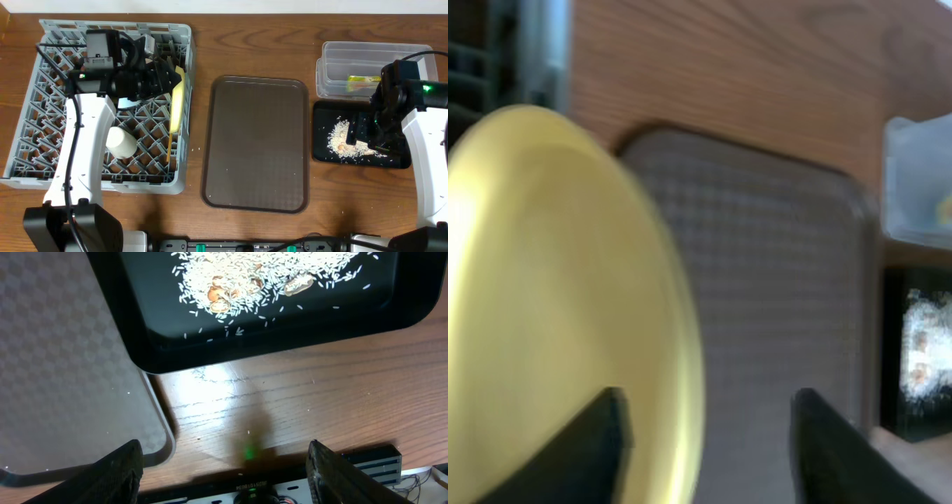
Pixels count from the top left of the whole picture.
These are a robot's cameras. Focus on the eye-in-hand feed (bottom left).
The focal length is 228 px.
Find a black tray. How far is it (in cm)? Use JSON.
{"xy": [280, 329], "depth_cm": 23.7}
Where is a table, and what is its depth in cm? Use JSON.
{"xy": [294, 406], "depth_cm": 28.6}
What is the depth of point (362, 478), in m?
0.068
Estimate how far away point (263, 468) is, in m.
0.337
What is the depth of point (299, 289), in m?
0.218
